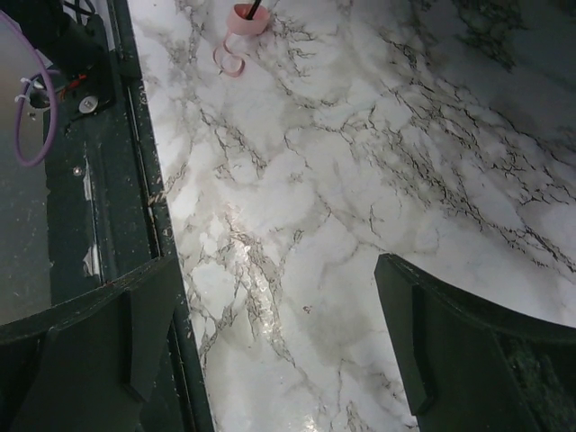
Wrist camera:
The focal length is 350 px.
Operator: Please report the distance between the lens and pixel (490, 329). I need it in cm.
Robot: 7.0 centimetres
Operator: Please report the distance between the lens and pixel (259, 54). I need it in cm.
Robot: 43.8 centimetres
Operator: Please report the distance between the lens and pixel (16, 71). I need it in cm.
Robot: 55.3 centimetres
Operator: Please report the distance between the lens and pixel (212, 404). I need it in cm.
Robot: 29.9 centimetres
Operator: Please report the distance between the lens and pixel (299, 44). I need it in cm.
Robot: 42.8 centimetres
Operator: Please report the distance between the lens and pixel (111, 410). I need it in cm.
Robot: 9.4 centimetres
